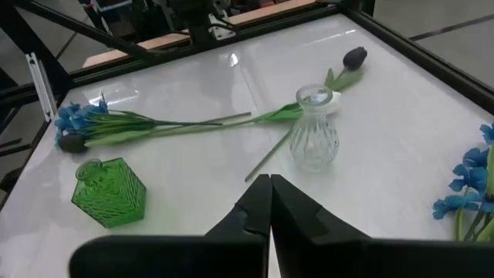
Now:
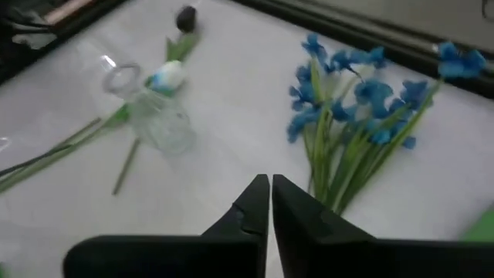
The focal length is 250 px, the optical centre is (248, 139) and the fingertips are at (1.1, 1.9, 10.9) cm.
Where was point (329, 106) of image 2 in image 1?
out of view
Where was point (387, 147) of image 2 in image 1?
out of view
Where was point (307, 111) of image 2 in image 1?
[471, 198]
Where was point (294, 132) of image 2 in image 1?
[443, 210]
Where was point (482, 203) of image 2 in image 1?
out of view
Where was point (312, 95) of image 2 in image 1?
[484, 184]
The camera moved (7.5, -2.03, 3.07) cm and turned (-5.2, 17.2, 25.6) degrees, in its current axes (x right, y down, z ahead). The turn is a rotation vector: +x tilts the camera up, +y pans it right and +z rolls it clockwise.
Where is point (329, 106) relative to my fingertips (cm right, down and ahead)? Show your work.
In image 1: out of view, so can't triangulate
Depth by eye ~ 25.4 cm
Right of the camera = (x - centre x) * depth / focal length = (329 - 248) * 25.4 / 250 = 8.2 cm
Down from the camera = (y - centre y) * depth / focal length = (106 - 139) * 25.4 / 250 = -3.4 cm
From the fingertips = (right, down, depth) - fingertips = (8.2, -3.4, 25.4) - (1.1, 1.9, 10.9) = (7.1, -5.3, 14.5) cm
Between the fingers? no
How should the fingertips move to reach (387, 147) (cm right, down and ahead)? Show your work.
In image 1: out of view, so can't triangulate
Depth by eye ~ 23.1 cm
Right of the camera = (x - centre x) * depth / focal length = (387 - 248) * 23.1 / 250 = 12.8 cm
Down from the camera = (y - centre y) * depth / focal length = (147 - 139) * 23.1 / 250 = 0.7 cm
From the fingertips = (right, down, depth) - fingertips = (12.8, 0.7, 23.1) - (1.1, 1.9, 10.9) = (11.7, -1.2, 12.2) cm
Between the fingers? no
